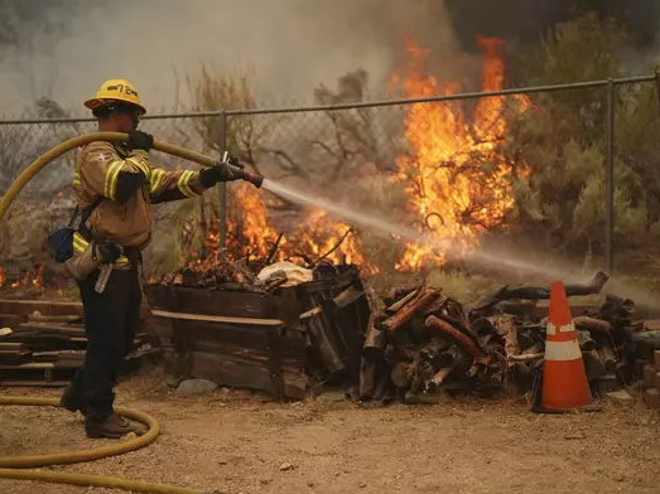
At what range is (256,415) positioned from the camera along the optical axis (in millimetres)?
6072

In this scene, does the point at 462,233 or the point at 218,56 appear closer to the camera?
the point at 462,233

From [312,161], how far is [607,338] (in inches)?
235

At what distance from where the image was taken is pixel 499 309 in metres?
7.08

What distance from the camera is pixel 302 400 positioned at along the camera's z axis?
6442 millimetres

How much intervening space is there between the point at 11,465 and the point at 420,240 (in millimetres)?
6082

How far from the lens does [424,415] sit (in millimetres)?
5912

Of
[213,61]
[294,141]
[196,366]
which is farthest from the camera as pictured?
[213,61]

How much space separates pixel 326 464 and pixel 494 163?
6273mm

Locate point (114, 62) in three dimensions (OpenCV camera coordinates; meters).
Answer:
(-3.98, -3.41, 13.99)

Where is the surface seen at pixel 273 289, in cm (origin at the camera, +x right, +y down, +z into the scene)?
(-49, 36, 652)

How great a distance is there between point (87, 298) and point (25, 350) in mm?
2497

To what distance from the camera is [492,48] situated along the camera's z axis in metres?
13.3

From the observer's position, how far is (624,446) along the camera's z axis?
16.1 ft

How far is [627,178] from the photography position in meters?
10.1

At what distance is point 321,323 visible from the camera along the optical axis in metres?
6.66

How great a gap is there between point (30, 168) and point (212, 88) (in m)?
7.58

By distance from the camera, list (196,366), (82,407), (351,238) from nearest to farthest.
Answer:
(82,407), (196,366), (351,238)

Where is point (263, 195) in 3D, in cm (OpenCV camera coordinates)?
(-94, -72, 1066)

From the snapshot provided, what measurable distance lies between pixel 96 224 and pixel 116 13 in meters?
10.1

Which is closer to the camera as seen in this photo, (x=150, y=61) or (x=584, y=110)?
(x=584, y=110)

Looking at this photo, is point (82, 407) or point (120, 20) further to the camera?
point (120, 20)

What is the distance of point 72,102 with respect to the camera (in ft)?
45.7
